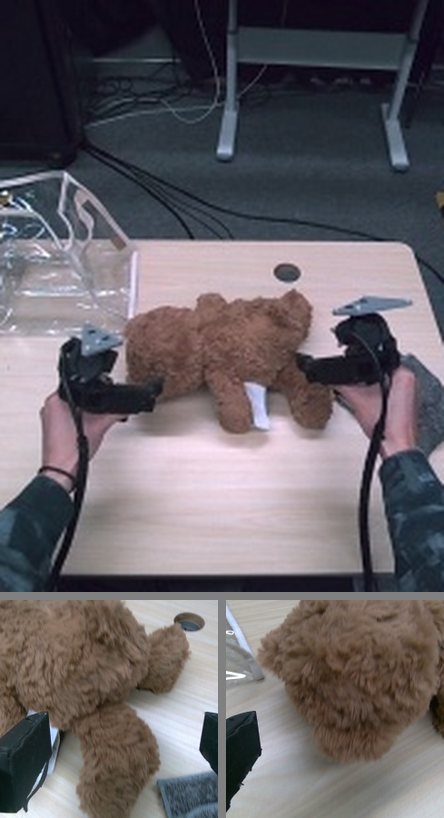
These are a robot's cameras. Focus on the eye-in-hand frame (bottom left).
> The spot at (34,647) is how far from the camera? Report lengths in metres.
Looks like 0.162 metres.
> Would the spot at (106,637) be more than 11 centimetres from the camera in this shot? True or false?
true
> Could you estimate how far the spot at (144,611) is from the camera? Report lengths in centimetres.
34.7 centimetres, roughly.
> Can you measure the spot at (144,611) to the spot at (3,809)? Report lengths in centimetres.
~36.2 centimetres
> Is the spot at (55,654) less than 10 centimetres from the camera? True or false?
false
